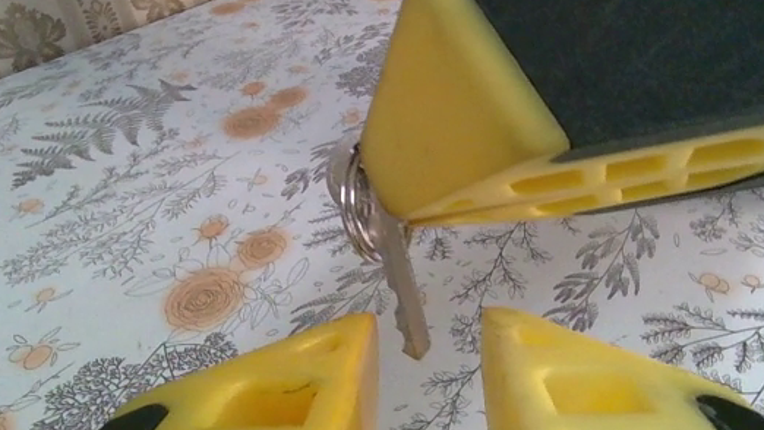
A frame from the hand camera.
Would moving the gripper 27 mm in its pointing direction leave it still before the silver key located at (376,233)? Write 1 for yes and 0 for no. 0
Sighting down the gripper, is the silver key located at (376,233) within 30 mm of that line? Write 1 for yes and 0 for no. 1
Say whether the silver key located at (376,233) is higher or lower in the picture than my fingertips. higher
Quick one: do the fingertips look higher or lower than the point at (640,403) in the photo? higher
